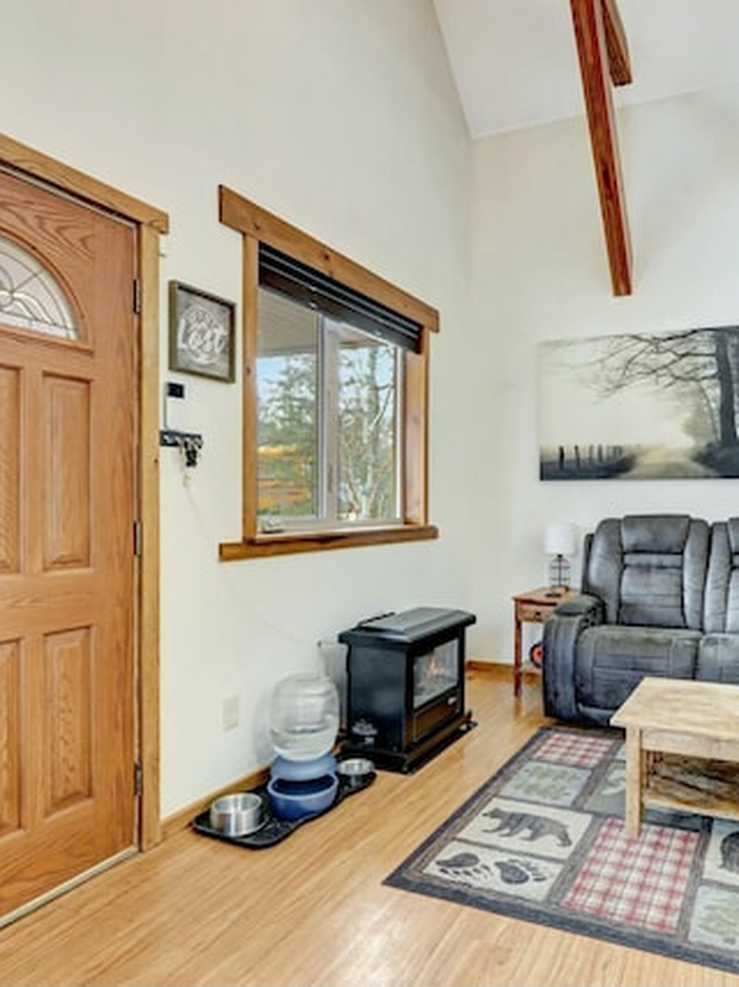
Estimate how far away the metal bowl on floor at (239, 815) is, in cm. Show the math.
Opposite edges: (208, 815), (264, 815)
Actual size ≈ 20.0 cm
Size in pixels = 264 − 208 = 56 px
Focal length ≈ 710 px
Depth = focal length × actual size ÷ size in pixels = 710 × 20.0 ÷ 56 = 253.6 cm
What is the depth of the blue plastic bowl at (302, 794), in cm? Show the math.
Opposite edges: (269, 802), (338, 794)
Actual size ≈ 26.2 cm
Size in pixels = √((338 − 269)² + (802 − 794)²) = 69 px
Depth = focal length × actual size ÷ size in pixels = 710 × 26.2 ÷ 69 = 269.6 cm
